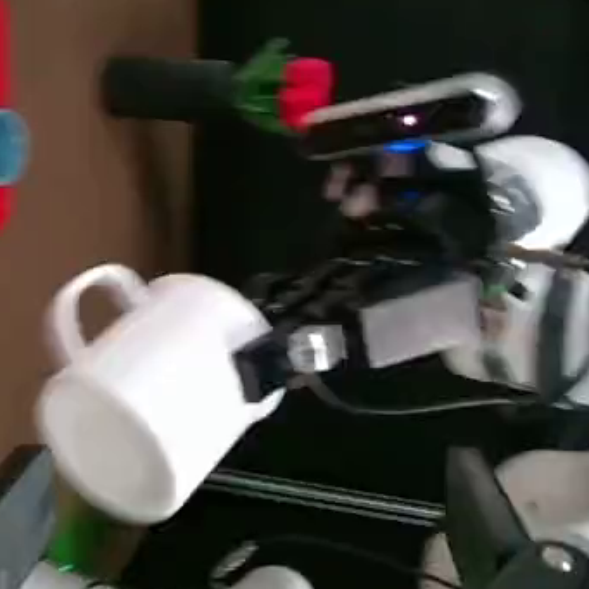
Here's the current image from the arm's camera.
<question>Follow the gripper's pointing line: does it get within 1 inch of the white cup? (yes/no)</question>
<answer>no</answer>
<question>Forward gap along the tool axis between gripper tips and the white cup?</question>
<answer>6.3 inches in the pointing direction.</answer>
